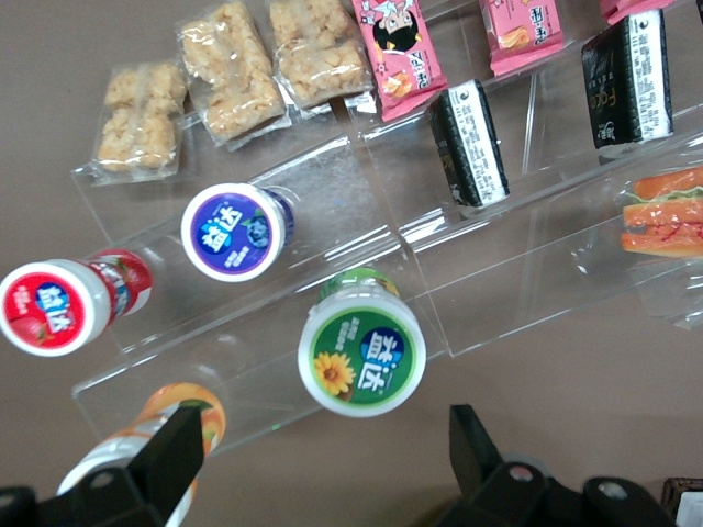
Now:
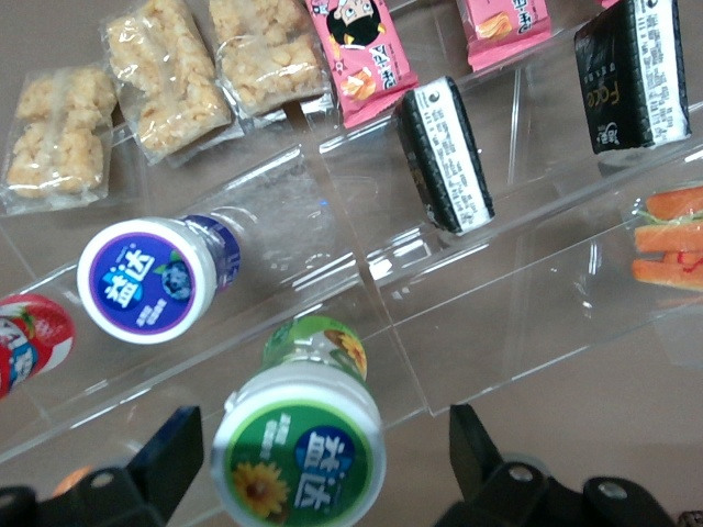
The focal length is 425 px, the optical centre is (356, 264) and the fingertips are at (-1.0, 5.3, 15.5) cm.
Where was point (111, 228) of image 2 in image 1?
[208, 190]
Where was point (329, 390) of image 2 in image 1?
[387, 302]
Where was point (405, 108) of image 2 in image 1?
[440, 103]
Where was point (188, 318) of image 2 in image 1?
[265, 263]
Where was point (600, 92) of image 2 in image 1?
[601, 96]
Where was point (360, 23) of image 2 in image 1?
[401, 32]
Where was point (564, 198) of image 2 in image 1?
[566, 181]
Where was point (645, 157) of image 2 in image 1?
[636, 150]
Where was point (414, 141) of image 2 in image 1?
[446, 130]
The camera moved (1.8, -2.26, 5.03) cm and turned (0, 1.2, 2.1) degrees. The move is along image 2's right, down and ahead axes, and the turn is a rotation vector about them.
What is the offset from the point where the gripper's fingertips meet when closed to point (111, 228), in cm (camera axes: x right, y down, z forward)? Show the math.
In image 1: (208, 190)
Lens distortion: small
With the camera's turn undone = (208, 190) rotated by (0, -1.2, -2.1) degrees = (195, 195)
Shift in x = 195 - 111 = 84 px
Pixels from centre = 195 - 356 = -161 px
Depth = (focal length * move right - pixels from centre * move ahead) / shift = (425 * 1.8 - (-161) * 5.03) / 84 = (765 - (-809.83)) / 84 = 1574.83 / 84 = 18.7 cm
Right of the camera ≈ -10.9 cm
Down from the camera ≈ -1.6 cm
From the fingertips = (right, down, depth) - fingertips = (-10.9, -1.6, 18.7) - (-1.0, 5.3, 15.5) = (-9.9, -6.9, 3.2) cm
Between the fingers? no
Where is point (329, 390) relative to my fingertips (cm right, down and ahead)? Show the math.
In image 1: (387, 302)
Lens distortion: small
With the camera's turn undone = (387, 302) rotated by (0, -1.2, -2.1) degrees = (379, 301)
Shift in y = 301 - 390 = -89 px
Pixels from centre = 301 - 264 = 37 px
Depth = (focal length * move down - pixels from centre * move ahead) / shift = (425 * (-2.26) - 37 * 5.03) / (-89) = (-960.5 - 186.11) / (-89) = -1146.61 / (-89) = 12.9 cm
Right of the camera = (x - centre x) * depth / focal length = (329 - 356) * 12.9 / 425 = -0.8 cm
Down from the camera = (y - centre y) * depth / focal length = (390 - 264) * 12.9 / 425 = 3.8 cm
From the fingertips = (right, down, depth) - fingertips = (-0.8, 3.8, 12.9) - (-1.0, 5.3, 15.5) = (0.2, -1.5, -2.6) cm
Between the fingers? maybe
